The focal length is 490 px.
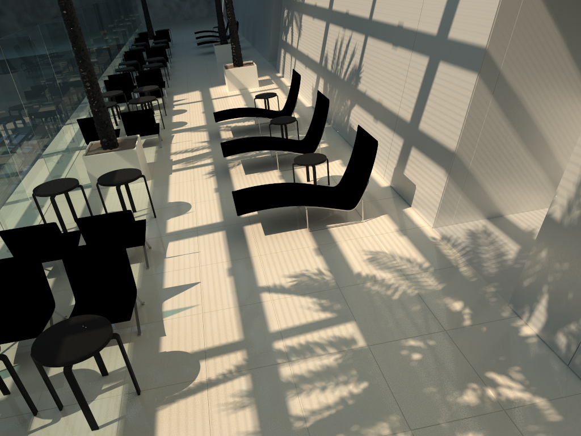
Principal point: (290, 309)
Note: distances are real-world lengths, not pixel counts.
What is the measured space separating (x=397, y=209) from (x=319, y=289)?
2.42 metres

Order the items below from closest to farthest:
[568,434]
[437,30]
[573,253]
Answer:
[568,434]
[573,253]
[437,30]

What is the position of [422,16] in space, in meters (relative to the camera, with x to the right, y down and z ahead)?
(1.91, -4.26, 7.18)

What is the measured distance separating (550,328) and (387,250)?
238cm

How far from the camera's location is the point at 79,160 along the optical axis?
11244 mm

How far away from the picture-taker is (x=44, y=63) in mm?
10403

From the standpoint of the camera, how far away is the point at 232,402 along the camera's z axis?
4548 millimetres

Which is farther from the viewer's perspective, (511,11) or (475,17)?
(475,17)

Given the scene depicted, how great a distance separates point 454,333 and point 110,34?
18425 millimetres

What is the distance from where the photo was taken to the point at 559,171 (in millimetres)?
6777

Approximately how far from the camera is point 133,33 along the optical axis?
22885mm

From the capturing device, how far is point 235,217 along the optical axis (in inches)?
310

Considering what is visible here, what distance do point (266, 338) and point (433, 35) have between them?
4957 millimetres

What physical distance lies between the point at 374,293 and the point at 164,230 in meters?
3.70

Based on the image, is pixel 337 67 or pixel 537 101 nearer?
pixel 537 101

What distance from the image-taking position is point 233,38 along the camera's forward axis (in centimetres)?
1543

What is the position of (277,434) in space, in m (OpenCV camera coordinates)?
(-0.11, 1.05, 4.18)

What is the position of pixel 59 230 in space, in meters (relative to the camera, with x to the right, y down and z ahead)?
(-2.93, -1.01, 6.28)

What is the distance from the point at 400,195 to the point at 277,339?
3.92 m

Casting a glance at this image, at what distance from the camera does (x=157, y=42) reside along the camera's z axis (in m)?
22.6

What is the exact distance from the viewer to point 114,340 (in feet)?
18.1

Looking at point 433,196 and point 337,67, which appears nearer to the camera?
point 433,196

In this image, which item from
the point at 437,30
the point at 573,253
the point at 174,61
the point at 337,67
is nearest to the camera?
the point at 573,253
